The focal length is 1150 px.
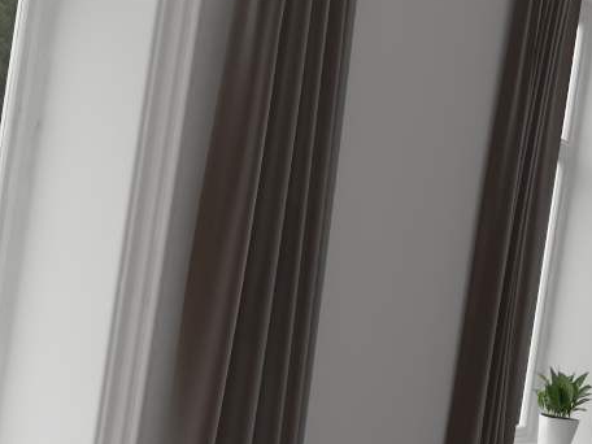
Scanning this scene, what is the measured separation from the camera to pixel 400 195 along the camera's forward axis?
125 inches

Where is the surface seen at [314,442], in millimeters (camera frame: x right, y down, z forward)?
(48, 565, 2934)

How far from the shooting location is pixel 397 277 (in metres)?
3.21

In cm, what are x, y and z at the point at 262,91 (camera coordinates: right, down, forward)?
(-7, -27, 236)

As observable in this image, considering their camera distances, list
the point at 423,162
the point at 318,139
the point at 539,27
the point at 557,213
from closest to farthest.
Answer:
1. the point at 318,139
2. the point at 423,162
3. the point at 539,27
4. the point at 557,213

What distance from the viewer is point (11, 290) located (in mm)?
2460

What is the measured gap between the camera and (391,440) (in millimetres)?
3281

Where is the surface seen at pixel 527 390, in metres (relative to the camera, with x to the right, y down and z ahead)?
(1.02, 0.74, 5.04)

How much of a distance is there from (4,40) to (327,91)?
2.29ft

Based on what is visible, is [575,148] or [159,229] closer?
[159,229]

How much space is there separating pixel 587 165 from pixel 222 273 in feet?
10.2

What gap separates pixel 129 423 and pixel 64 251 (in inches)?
15.1

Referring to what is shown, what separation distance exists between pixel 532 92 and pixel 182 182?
5.44ft

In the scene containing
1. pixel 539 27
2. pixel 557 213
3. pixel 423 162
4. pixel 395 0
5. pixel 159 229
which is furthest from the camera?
pixel 557 213

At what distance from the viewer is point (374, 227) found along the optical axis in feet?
10.1

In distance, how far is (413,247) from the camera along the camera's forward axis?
3.27m

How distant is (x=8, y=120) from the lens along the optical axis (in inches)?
96.0

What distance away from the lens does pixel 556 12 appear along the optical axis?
12.2 ft

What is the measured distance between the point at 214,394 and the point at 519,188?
1731mm

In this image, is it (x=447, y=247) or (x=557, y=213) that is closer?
(x=447, y=247)

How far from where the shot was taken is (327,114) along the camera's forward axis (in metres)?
2.55

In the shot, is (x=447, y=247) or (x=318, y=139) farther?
(x=447, y=247)

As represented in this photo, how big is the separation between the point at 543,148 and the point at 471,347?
0.71 metres
